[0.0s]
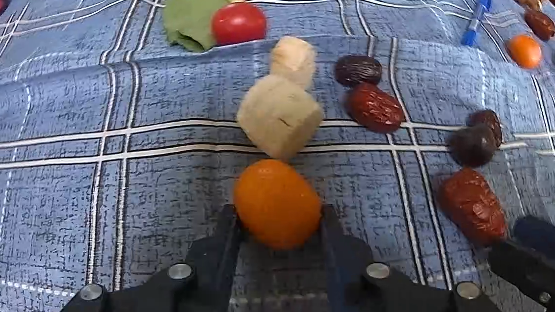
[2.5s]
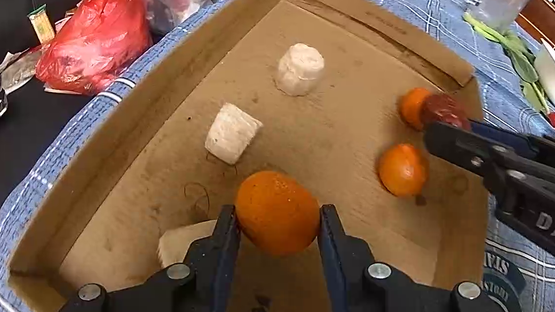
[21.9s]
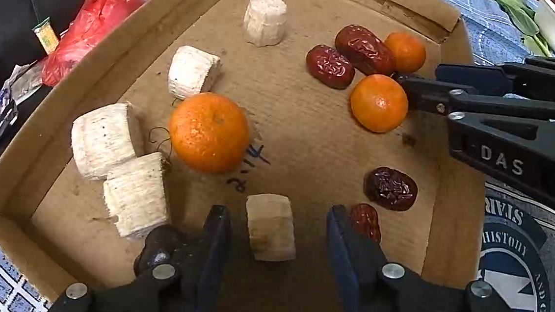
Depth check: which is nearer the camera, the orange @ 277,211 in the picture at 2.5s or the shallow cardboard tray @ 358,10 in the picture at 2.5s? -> The orange is closer.
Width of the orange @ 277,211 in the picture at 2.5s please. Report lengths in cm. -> Probably around 3.5 centimeters.
